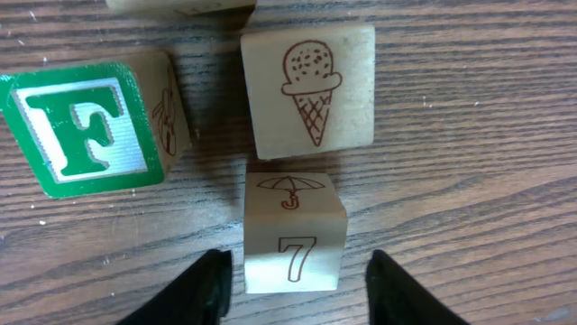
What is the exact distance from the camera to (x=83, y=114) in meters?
0.07

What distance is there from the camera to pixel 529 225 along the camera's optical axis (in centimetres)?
13.3

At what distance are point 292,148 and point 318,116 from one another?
0.41 inches

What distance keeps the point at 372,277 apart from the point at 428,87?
0.07 meters

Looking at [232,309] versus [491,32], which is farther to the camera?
[232,309]

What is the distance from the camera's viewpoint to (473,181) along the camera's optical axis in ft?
0.39

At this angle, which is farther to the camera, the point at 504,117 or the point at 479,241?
the point at 479,241

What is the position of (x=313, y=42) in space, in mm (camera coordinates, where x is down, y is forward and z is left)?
(-26, 64, -5)

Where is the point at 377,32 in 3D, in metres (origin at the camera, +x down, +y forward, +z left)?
(-0.042, 0.093, -0.028)

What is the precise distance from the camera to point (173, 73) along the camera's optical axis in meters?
0.09

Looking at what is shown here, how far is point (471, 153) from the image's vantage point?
0.375ft

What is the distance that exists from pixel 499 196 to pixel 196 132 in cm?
12.7

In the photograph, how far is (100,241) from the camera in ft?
0.37

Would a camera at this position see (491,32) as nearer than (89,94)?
No

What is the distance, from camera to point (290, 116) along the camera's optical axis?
2.76 inches

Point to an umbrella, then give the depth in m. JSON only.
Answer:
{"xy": [293, 230], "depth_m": 0.085}

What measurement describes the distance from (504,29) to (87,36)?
13.2 centimetres

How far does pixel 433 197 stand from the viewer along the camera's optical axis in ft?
0.40

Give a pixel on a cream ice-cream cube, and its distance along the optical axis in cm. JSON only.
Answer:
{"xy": [308, 90], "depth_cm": 6.8}
